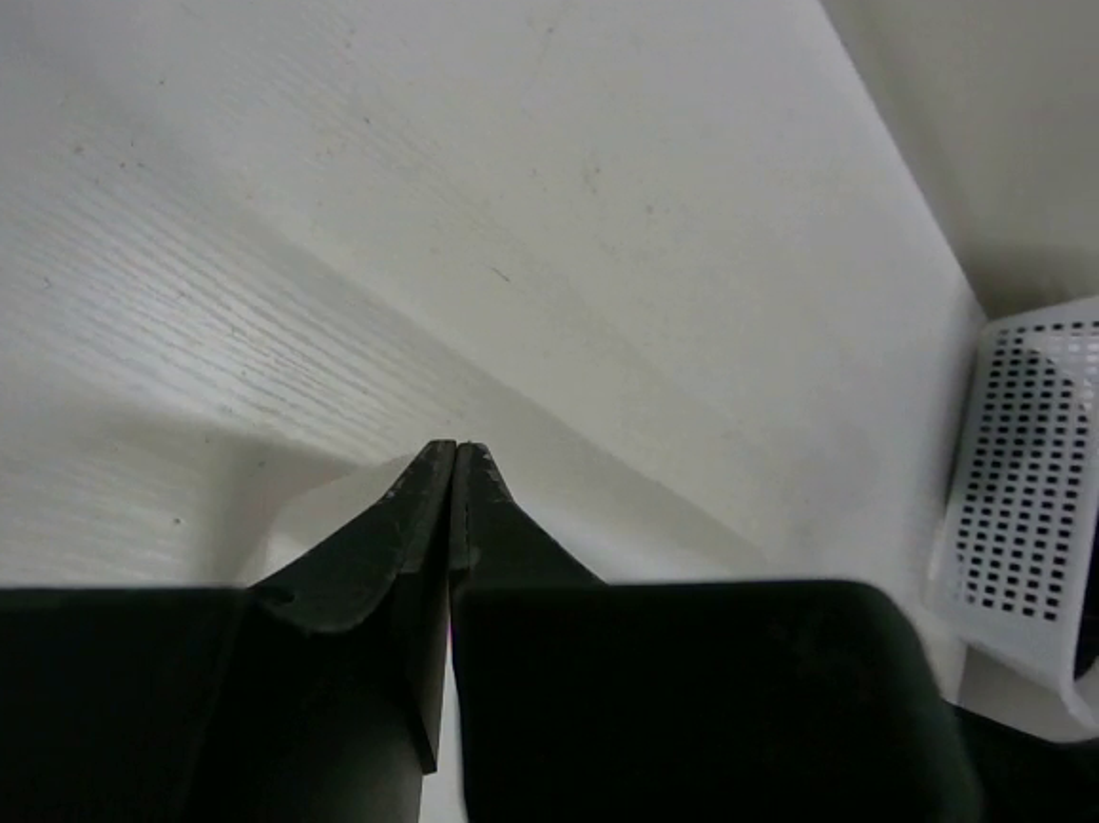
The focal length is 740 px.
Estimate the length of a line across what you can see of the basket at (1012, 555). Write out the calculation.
Actual span ~ 29.8 cm
Edge pixels: (1013, 318), (1013, 666)
Span in pixels = 666 - 318 = 348 px
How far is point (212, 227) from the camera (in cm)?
20.9
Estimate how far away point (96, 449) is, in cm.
19.3
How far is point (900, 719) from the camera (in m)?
0.03
